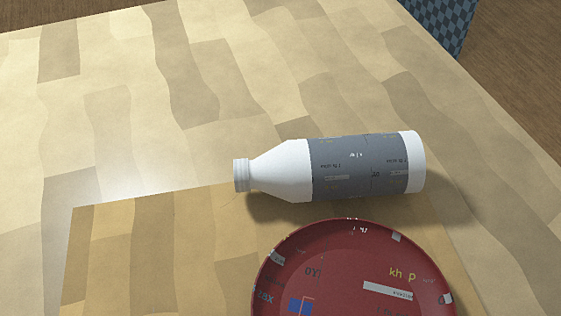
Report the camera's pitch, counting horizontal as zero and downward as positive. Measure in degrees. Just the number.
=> 50
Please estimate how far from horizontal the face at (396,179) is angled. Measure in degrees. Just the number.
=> 68
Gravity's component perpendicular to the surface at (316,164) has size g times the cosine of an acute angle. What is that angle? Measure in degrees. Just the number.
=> 29
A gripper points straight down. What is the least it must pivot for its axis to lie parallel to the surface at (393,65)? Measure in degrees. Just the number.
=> 90
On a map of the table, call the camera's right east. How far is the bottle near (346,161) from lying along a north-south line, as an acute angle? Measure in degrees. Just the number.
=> 86
